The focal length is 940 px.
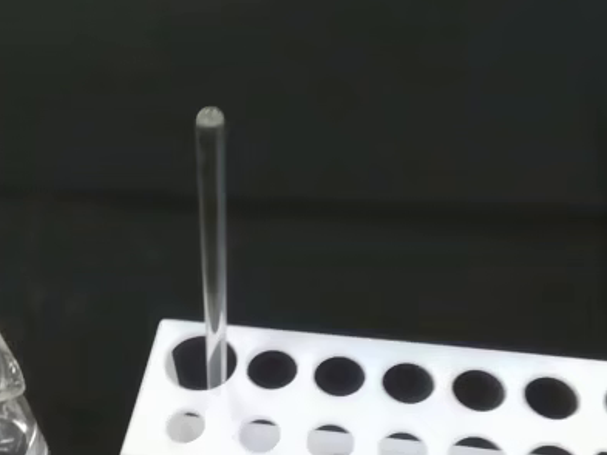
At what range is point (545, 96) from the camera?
2.141 ft

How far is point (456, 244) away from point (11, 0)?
1.377ft

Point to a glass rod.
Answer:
(212, 244)

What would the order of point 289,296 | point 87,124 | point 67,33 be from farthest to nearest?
1. point 67,33
2. point 87,124
3. point 289,296

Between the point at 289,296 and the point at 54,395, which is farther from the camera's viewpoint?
the point at 289,296

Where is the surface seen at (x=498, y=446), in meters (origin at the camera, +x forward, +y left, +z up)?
(0.368, -0.076, -0.086)

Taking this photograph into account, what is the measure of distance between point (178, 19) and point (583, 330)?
0.392 m

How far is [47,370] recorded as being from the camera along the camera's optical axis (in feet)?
1.650

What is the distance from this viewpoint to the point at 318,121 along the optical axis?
642mm

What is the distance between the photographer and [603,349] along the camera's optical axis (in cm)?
50.6

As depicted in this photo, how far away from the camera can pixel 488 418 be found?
375 millimetres

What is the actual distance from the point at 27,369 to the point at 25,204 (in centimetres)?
13.0

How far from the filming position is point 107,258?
55.9 centimetres

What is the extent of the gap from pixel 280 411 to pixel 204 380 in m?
0.038

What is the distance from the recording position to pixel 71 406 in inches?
19.18

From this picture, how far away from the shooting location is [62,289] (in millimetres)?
543

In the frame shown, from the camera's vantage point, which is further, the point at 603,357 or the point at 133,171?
the point at 133,171

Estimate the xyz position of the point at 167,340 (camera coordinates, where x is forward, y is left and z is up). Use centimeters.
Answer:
(40.6, 5.9, -4.9)
